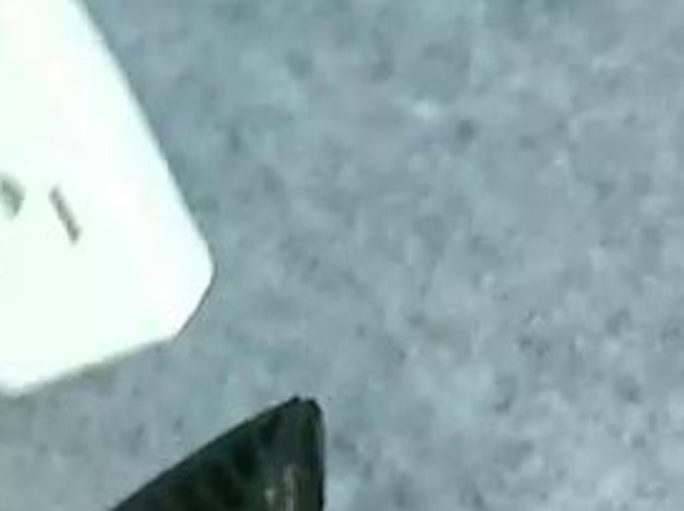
For the log: distance between the surface at <279, 11> and the outlet socket at <23, 176>? Roughly is fine. Answer in a sentence.
Answer:
It comes to 4 centimeters.
Let me check the distance from the surface at <552, 286> to the surface at <191, 402>. Roughly is fine. Tell me briefly.
Answer:
Close to 6 centimeters.
I'd like the distance from the camera to the outlet socket at <23, 176>. Roughly is fine. Tell me briefly.
Answer:
Estimated at 15 centimeters.
What is the depth value of the surface at <590, 111>? Roughly is fine. Answer in a sentence.
Answer:
I'd say 16 centimeters.
What's the depth to the surface at <389, 51>? Roughly is fine. Tell me briefly.
Answer:
Roughly 16 centimeters.
